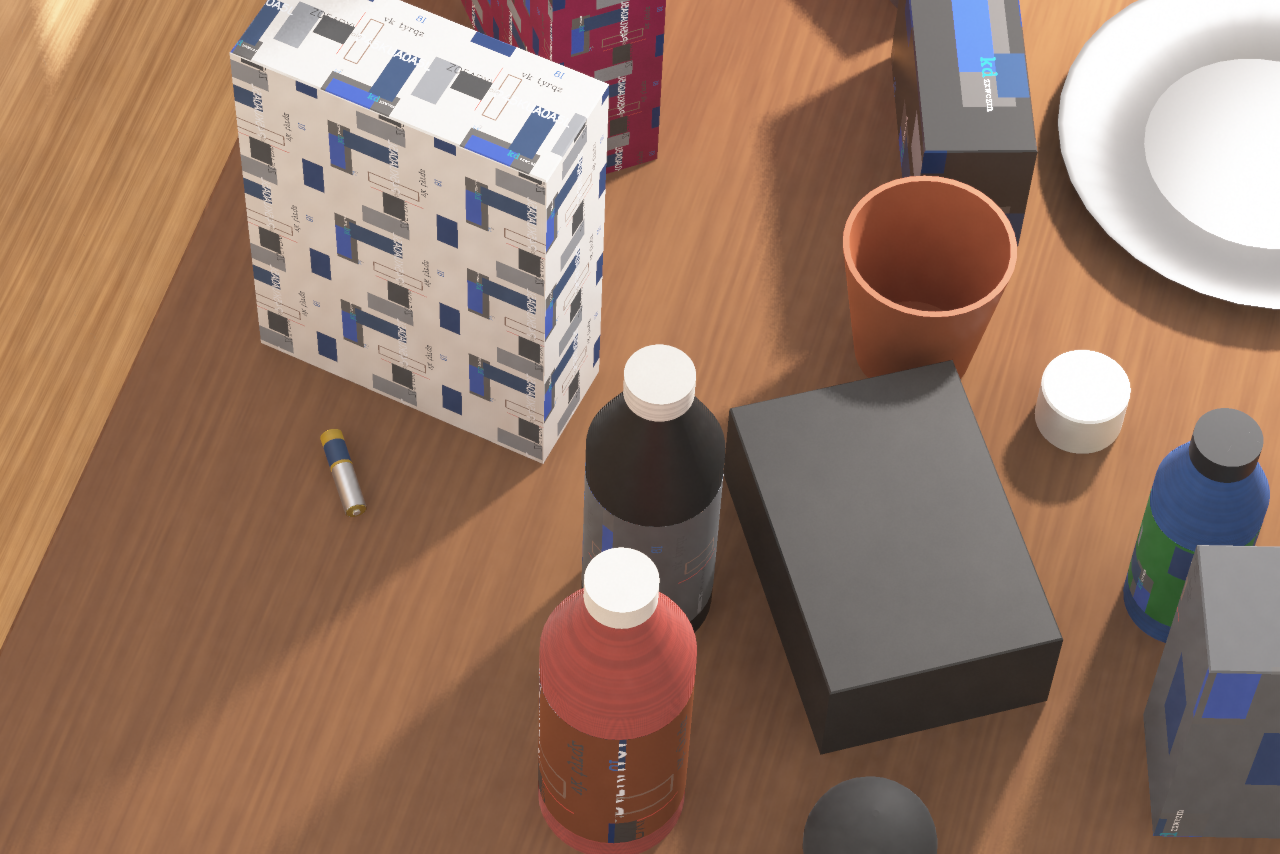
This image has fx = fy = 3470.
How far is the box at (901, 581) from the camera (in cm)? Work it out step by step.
Actual size ≈ 16.3 cm
Edges: (834, 386), (950, 723)
Apparent size = √((950 − 834)² + (723 − 386)²) = 356 px
Distance = focal length × actual size / apparent size = 3470 × 16.3 / 356 = 158.9 cm
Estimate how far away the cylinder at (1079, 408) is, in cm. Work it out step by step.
Actual size ≈ 4.8 cm
Edges: (1069, 451), (1094, 352)
Apparent size = √((1094 − 1069)² + (451 − 352)²) = 102 px
Distance = focal length × actual size / apparent size = 3470 × 4.8 / 102 = 163.3 cm
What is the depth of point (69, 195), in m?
1.986
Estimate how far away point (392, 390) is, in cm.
164.0
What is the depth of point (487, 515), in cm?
161.4
